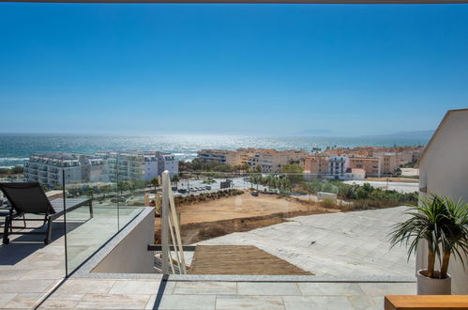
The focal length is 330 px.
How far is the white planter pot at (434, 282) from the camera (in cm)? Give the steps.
Opposite edges: (416, 282), (451, 282)
Real span ~ 23.0 cm
Span in the image = 451 - 416 = 35 px
Distance = focal length * real span / span in the image = 330 * 23.0 / 35 = 216.9 cm
